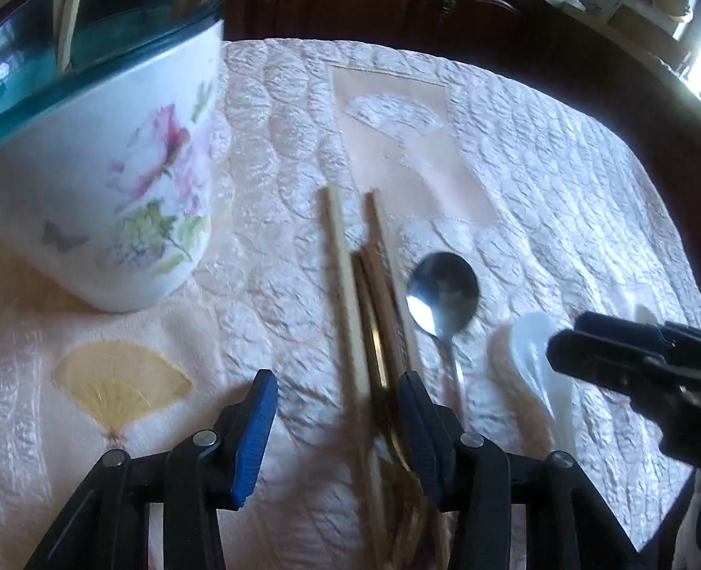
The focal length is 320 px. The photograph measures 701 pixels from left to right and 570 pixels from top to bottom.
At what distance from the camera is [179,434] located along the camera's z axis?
10.3cm

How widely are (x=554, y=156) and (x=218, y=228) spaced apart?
31.2cm

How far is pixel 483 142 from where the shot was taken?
23.1 centimetres

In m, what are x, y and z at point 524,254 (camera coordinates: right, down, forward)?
(0.117, -0.022, 0.192)

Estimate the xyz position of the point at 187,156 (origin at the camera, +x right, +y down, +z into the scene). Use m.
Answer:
(-0.057, -0.046, 0.096)

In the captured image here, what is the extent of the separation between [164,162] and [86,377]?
10.1cm

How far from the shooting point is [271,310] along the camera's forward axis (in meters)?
0.139

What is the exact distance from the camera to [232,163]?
17.6 cm

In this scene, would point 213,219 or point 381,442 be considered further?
point 213,219

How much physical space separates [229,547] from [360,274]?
135mm

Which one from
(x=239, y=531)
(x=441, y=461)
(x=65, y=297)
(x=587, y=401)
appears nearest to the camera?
(x=441, y=461)

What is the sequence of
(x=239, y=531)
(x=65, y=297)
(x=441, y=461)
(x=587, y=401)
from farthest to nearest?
(x=587, y=401) → (x=65, y=297) → (x=239, y=531) → (x=441, y=461)

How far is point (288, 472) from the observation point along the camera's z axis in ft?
0.346

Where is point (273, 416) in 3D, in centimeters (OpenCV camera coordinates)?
(-2.8, 4.8, 10.8)

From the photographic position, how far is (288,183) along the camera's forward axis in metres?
0.176

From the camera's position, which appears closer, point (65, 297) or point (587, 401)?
point (65, 297)

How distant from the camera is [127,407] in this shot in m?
0.102

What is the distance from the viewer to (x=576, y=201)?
0.809 ft

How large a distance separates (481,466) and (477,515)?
16mm

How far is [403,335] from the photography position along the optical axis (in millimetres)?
138

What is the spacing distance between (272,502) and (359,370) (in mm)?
65

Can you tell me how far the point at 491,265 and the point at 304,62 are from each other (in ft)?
0.621

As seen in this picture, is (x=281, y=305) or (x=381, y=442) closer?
(x=381, y=442)
